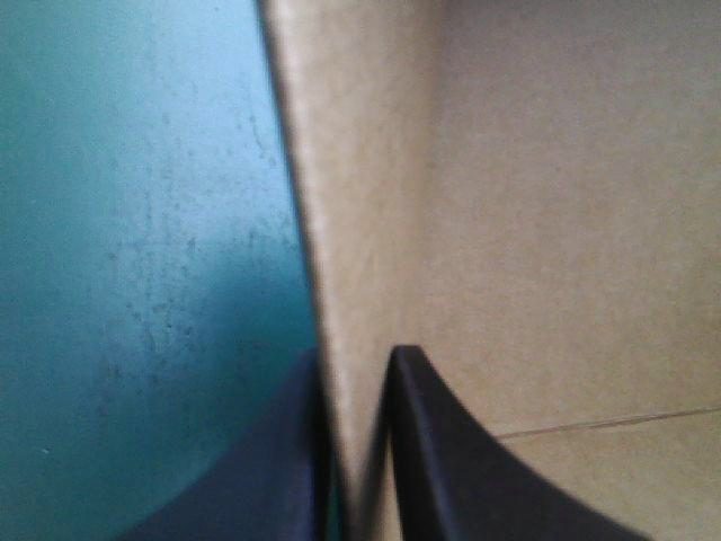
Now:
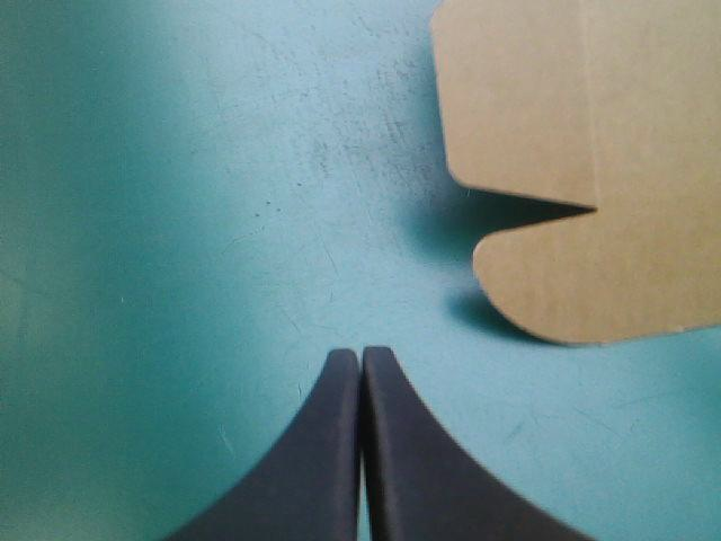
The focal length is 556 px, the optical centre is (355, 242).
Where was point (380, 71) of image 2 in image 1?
[249, 232]
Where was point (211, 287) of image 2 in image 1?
out of view
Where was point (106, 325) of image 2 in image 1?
out of view
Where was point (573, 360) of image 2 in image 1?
out of view
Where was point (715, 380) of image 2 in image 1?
out of view
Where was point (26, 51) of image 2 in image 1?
out of view
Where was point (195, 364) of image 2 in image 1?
out of view
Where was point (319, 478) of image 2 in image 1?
on the gripper
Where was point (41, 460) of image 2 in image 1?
out of view
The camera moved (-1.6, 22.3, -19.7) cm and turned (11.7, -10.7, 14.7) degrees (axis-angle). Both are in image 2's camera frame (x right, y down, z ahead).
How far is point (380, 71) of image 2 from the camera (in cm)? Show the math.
Match in image 1: (249, 232)
Lens distortion: small
Without the rotation = (249, 232) rotated by (-11.7, 10.7, -14.7) degrees = (368, 359)
Disparity in y = 359 - 71 = 288 px
Pixels from centre = 359 - 242 = 117 px
Depth = (focal length × move down - pixels from centre × move ahead) / disparity = (556 × 22.3 - 117 × (-19.7)) / 288 = (12398.8 - (-2304.9)) / 288 = 14703.7 / 288 = 51.1 cm
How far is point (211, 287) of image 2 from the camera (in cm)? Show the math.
Match in image 1: out of view, so can't triangulate
Depth ≈ 40.5 cm
